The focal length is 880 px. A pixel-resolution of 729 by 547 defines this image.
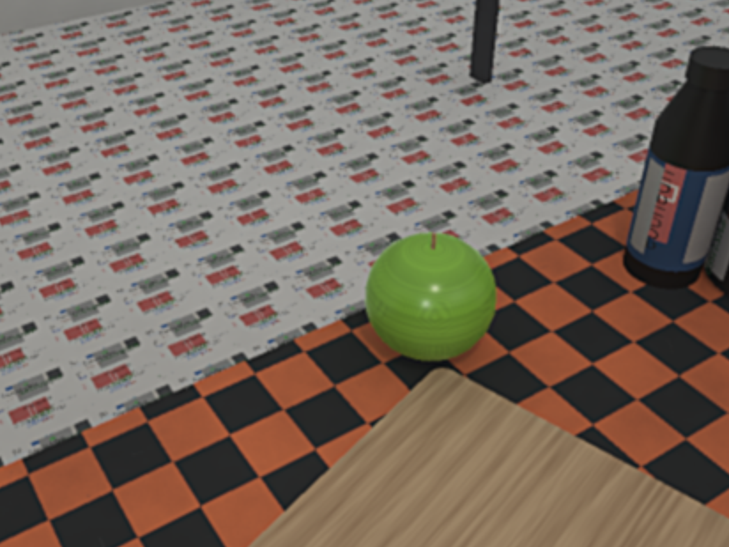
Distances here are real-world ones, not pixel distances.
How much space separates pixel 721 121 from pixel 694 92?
0.87 inches

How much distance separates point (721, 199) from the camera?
0.550 metres

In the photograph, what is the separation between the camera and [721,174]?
0.533 metres

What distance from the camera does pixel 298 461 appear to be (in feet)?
1.544

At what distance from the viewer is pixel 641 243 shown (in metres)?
0.577

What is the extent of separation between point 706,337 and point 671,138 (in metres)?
0.123

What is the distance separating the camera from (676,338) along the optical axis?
0.548 meters

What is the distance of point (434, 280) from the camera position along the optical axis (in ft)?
1.594

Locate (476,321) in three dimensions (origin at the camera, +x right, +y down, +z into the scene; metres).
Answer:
(0.062, 0.027, 0.495)

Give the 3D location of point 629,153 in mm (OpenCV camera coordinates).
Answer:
(692, -316, 2356)

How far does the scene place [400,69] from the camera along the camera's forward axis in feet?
9.015

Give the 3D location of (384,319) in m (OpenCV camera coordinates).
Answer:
(0.011, 0.026, 0.498)

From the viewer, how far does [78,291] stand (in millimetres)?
1904

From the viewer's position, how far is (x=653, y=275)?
0.582 m
